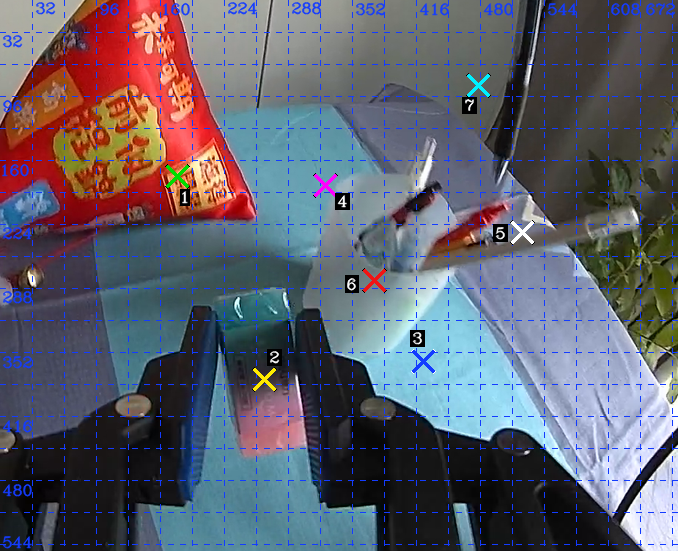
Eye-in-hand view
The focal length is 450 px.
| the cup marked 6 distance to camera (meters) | 0.214 |
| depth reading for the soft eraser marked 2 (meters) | 0.124 |
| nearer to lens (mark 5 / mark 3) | mark 3 |
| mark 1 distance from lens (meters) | 0.261 |
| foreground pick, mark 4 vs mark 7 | mark 4 |
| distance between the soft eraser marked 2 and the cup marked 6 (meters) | 0.101 |
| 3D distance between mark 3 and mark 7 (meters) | 0.702 |
